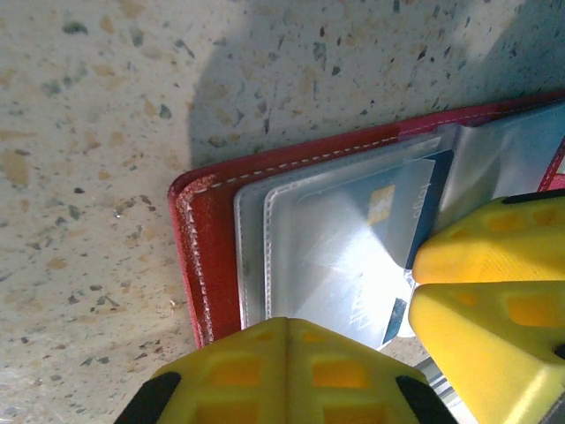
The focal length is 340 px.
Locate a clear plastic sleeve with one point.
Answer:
(256, 256)

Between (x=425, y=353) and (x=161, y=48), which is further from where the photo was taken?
(x=425, y=353)

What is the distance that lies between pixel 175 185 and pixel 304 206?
28mm

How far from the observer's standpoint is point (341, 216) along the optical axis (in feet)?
0.285

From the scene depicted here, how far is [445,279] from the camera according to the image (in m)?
0.115

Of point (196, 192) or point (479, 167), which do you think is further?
point (479, 167)

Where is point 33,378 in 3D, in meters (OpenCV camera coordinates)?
(-0.054, 0.037, 0.074)

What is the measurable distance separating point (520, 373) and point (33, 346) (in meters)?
0.103

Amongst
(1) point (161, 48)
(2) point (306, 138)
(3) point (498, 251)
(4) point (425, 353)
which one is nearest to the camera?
(1) point (161, 48)

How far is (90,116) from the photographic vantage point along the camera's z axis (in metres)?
0.055

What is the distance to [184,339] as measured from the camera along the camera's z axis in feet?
0.303

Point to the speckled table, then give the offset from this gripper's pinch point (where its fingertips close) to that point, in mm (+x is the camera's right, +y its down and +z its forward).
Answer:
[89,132], offset (-33, -47, -37)

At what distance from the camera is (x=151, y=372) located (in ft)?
0.303

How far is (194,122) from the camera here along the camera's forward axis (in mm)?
64

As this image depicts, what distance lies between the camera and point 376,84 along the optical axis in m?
0.081

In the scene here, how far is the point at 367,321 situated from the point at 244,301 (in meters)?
0.059

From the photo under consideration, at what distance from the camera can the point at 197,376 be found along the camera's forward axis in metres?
0.062

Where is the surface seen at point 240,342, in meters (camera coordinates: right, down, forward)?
(-0.009, 0.029, 0.075)

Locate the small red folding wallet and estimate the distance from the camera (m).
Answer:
(199,248), 0.072 m

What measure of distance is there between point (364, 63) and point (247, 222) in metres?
0.044
